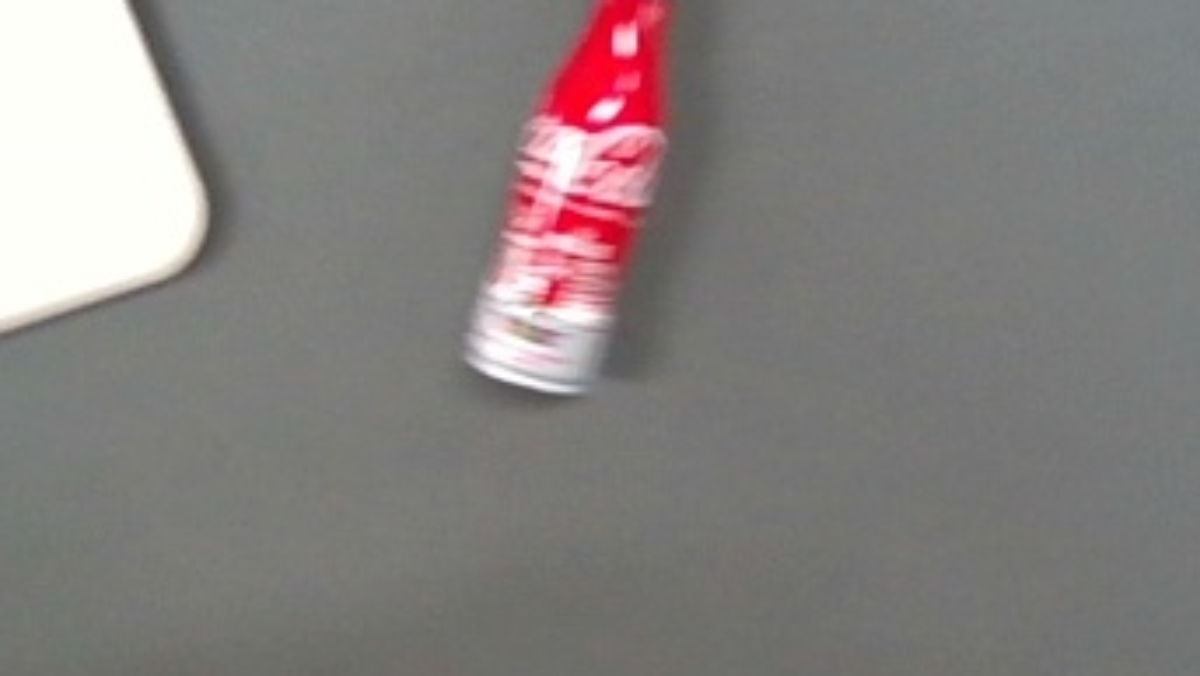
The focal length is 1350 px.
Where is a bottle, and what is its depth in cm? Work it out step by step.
Location: (596, 138)
Endpoints: (522, 140), (657, 180)
Span in the image = sqrt((657 - 522)**2 + (180 - 140)**2) = 141 px
True span ~ 5.6 cm
Distance from the camera = focal length * true span / span in the image = 1350 * 5.6 / 141 = 53.6 cm
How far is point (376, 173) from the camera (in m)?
0.58
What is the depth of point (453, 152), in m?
0.58
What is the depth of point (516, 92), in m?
0.57
